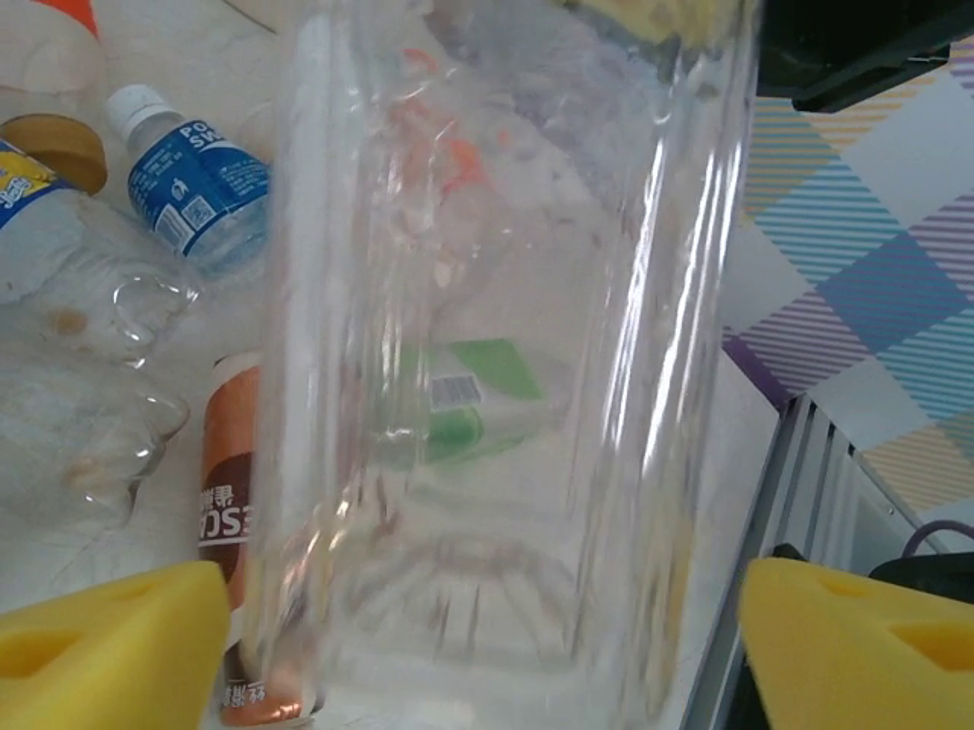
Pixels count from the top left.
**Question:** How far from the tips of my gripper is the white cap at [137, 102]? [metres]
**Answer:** 0.302 metres

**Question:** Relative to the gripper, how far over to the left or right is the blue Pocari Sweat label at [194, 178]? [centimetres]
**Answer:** 12.9 centimetres left

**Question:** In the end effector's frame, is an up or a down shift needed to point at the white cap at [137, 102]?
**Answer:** up

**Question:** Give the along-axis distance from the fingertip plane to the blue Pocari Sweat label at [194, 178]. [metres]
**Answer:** 0.210 metres

